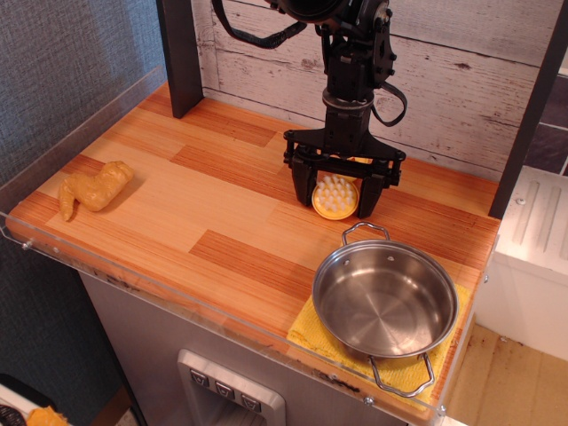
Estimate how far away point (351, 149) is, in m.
0.435
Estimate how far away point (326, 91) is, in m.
0.421
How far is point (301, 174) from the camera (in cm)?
46.4
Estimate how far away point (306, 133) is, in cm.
45.8
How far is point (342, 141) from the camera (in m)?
0.433
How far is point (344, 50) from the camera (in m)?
0.400
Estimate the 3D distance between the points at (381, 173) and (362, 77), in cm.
8.6
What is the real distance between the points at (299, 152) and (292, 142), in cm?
1.0
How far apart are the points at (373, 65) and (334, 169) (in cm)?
10.4
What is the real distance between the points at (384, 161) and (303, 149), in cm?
6.9
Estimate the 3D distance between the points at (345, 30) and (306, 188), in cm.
16.3
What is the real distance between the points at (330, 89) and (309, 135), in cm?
5.6
